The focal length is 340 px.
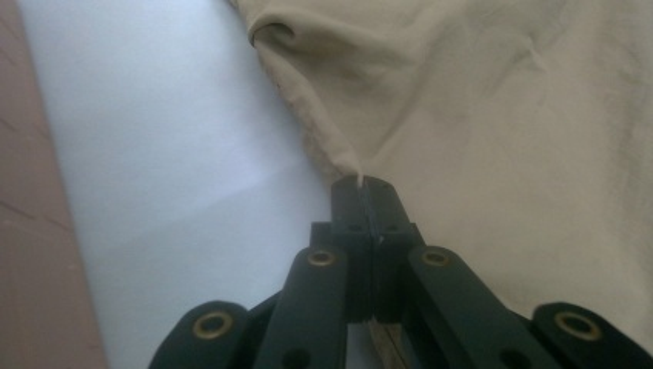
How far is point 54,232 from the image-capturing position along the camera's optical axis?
0.334 feet

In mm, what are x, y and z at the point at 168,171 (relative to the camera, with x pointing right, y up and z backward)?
(-64, 5, -135)

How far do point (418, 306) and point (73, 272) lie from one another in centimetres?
10.5

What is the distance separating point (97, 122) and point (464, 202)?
0.156 m

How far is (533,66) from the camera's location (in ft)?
0.586

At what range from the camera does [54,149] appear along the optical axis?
0.128 metres

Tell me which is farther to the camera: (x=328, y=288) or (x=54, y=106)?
(x=54, y=106)

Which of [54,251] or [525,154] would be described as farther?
[525,154]

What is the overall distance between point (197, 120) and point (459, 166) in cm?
11.7

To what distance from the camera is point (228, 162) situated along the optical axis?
0.459 feet

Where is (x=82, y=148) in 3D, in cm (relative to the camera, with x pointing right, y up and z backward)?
(-9.8, 1.5, -13.2)

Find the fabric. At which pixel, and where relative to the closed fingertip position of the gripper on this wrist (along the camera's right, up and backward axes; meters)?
(339, 151), offset (-0.005, 0.019, -0.005)

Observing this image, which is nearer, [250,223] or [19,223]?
[19,223]

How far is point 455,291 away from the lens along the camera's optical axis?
6.1 cm

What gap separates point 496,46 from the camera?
175 mm

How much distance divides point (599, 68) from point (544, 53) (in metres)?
0.032

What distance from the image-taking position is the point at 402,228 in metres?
0.079

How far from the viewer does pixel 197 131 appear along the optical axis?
143 millimetres
